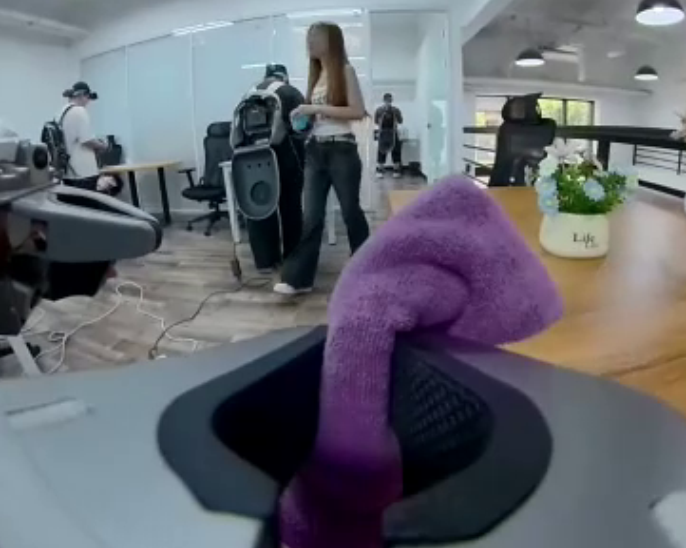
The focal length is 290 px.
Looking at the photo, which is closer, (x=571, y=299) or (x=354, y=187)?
(x=571, y=299)

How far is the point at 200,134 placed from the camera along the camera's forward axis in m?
3.088

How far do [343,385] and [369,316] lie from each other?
0.027m

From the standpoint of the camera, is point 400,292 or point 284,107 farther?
point 284,107

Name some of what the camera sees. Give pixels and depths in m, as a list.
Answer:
- purple cloth (424, 267): 0.098 m

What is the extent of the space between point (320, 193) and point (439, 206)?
1.659m

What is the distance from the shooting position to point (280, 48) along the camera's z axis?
255.0 cm

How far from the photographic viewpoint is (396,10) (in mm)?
2215

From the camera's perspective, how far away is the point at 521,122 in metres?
1.261

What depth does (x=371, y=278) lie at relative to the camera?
10.1cm

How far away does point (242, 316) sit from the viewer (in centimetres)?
167.6

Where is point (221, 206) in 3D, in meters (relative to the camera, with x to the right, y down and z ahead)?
(-1.434, -0.731, 3.175)

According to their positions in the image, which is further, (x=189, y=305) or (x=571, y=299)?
(x=189, y=305)

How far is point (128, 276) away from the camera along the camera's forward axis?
2.108 meters

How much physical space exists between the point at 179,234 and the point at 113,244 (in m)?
3.240

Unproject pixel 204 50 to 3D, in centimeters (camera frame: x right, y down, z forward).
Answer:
(-178.8, -258.7, 261.0)

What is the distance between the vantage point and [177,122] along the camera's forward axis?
10.008 ft

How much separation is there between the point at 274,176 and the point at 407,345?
5.647ft
